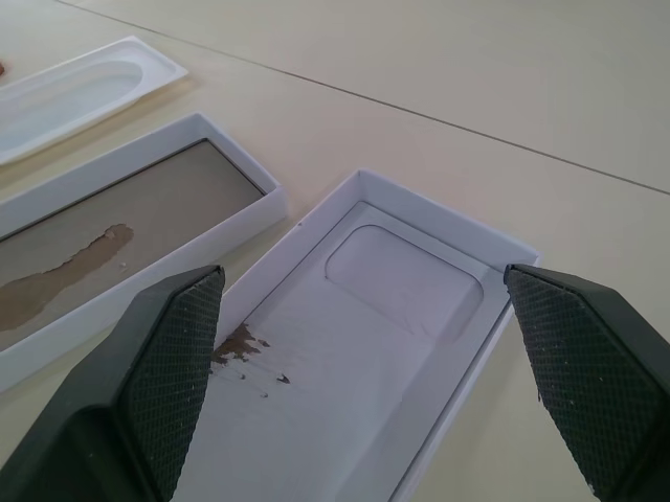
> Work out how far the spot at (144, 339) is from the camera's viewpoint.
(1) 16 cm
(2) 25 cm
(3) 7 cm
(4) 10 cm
(3)
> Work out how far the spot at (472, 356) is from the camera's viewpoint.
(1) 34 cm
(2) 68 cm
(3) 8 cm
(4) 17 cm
(4)
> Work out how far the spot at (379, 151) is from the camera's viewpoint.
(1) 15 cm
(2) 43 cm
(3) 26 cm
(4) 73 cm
(3)
